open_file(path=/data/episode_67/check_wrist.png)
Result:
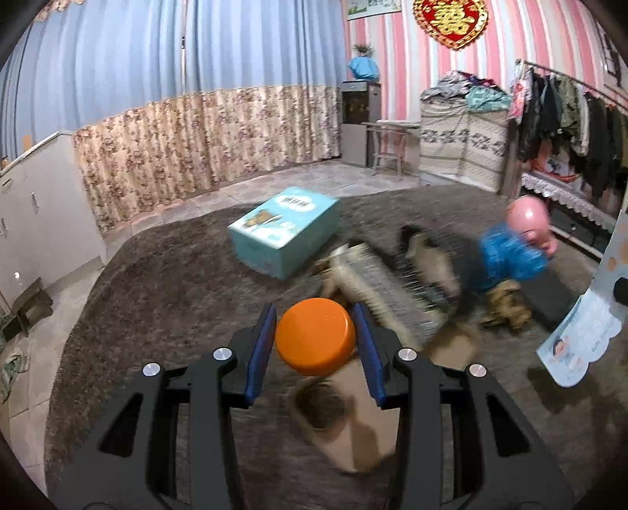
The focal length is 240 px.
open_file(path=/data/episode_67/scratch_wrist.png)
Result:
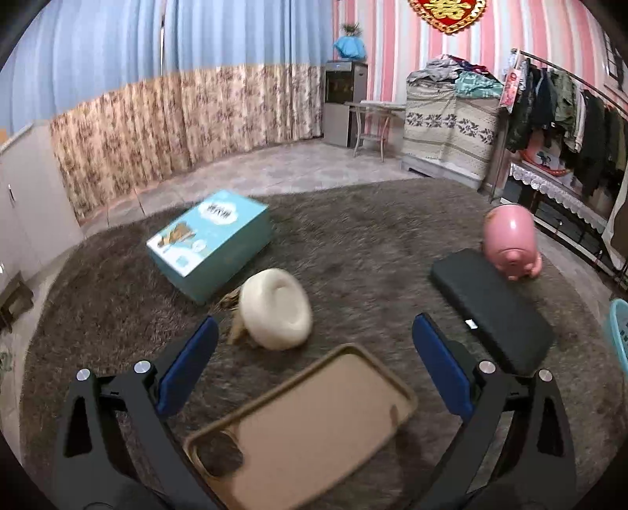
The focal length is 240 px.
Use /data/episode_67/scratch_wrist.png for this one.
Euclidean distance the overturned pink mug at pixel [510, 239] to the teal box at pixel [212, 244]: 1 ft
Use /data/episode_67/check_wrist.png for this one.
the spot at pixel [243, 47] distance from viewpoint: 5 ft
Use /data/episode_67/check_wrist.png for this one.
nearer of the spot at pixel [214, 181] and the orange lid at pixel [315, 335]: The orange lid at pixel [315, 335]
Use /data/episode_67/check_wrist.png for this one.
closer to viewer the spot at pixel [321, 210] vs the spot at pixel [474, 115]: The spot at pixel [321, 210]
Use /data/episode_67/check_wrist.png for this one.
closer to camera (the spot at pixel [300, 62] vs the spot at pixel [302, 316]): The spot at pixel [302, 316]
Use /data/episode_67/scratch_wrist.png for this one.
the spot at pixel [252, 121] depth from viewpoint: 7 ft
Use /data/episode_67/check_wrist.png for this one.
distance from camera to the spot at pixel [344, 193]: 6 ft
